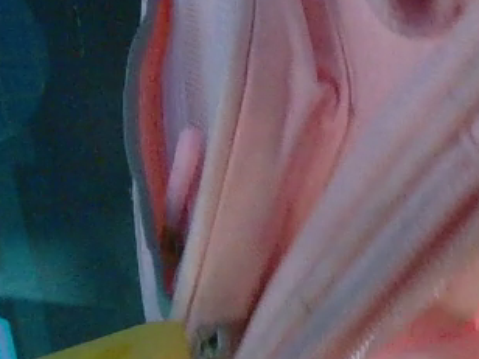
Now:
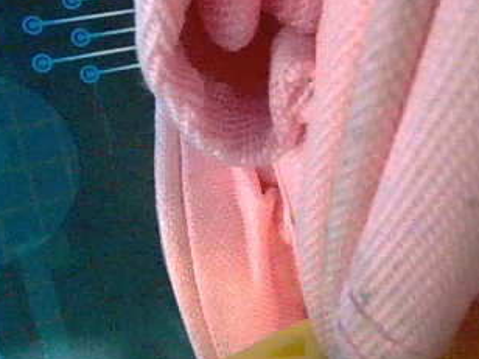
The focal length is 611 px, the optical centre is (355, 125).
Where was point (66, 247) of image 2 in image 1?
[30, 145]
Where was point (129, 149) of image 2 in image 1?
[101, 54]
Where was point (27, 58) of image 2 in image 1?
out of view
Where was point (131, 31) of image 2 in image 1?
out of view
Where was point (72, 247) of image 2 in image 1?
[36, 146]
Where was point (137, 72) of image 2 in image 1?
out of view
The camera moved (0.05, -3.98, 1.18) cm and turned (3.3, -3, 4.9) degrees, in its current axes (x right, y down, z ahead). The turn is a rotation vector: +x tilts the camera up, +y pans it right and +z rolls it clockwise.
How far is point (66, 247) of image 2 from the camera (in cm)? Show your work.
Match in image 1: (30, 145)
Lens distortion: small
Corrected for the turn = (30, 145) rotated by (-3.3, 3, -4.9) degrees = (73, 205)
Disparity in y = 205 - 247 = -42 px
Pixels from centre = 205 - 125 = 80 px
Depth = (focal length × move down - pixels from centre × move ahead) / disparity = (611 × (-3.98) - 80 × 1.18) / (-42) = (-2431.78 - 94.4) / (-42) = -2526.18 / (-42) = 60.1 cm
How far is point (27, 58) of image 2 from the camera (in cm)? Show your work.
Match in image 1: out of view, so can't triangulate
Depth ≈ 57.0 cm
